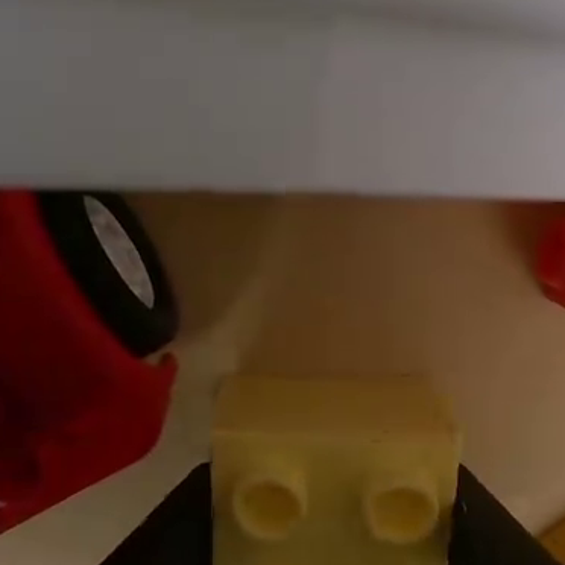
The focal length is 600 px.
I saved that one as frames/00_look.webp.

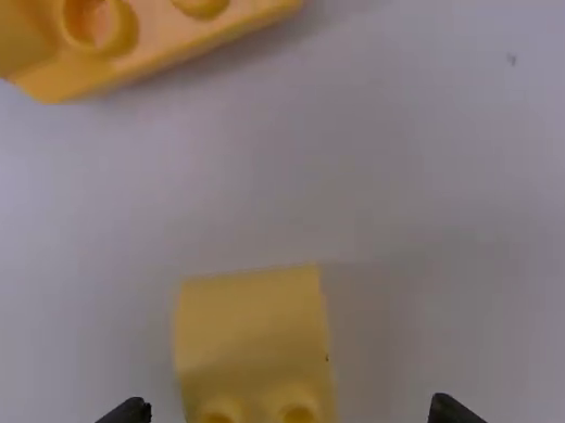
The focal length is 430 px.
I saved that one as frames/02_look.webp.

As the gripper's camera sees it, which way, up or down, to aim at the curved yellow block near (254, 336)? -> up
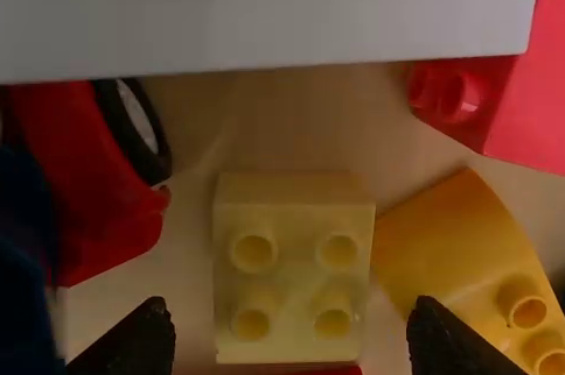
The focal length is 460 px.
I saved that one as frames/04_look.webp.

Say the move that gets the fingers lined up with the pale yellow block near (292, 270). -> 0.1 centimetres to the right, 1.2 centimetres up
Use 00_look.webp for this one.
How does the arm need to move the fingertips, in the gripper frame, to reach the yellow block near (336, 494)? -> 0.1 centimetres to the right, 1.2 centimetres up, 1.2 centimetres back
